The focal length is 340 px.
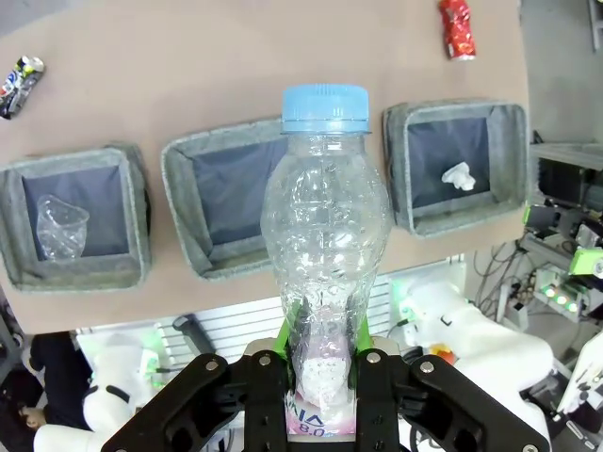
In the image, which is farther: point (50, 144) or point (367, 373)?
point (50, 144)

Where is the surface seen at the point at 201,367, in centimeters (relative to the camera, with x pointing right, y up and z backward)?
(-3.4, -4.4, -10.0)

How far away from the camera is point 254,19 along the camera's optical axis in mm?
477

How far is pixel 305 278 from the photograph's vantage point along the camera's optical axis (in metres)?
0.101

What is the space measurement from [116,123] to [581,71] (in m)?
2.905

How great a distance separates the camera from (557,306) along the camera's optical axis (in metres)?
1.954

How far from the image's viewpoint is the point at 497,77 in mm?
597

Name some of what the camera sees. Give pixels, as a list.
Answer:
- clear bottle [325,227]

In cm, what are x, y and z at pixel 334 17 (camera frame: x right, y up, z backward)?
(4.7, 36.3, -50.1)

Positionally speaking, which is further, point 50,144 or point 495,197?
point 495,197

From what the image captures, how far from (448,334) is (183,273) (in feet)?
1.913

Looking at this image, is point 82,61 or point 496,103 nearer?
point 82,61

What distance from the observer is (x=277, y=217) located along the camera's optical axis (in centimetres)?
10.0

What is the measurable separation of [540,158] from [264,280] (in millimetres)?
1762

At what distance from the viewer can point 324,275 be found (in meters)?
0.100

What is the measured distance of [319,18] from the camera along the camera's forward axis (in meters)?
0.498

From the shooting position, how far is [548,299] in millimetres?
2039

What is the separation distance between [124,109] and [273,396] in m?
0.540
